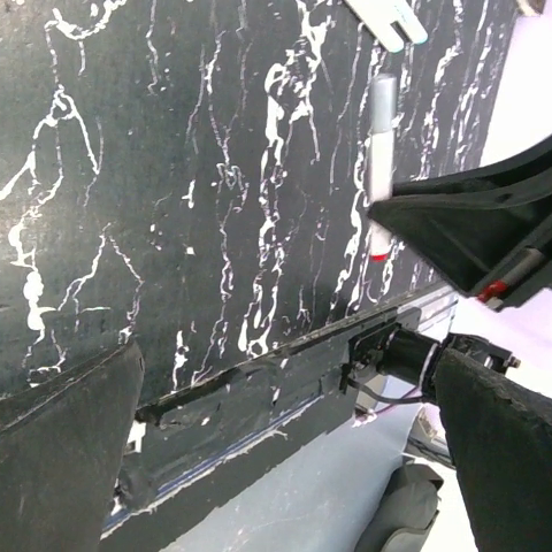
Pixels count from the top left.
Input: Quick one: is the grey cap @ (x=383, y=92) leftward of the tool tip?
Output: no
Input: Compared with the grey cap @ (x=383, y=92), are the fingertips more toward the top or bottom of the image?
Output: bottom
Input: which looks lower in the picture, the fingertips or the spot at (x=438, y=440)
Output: the spot at (x=438, y=440)
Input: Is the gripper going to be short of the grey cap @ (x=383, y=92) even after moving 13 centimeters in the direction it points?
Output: yes
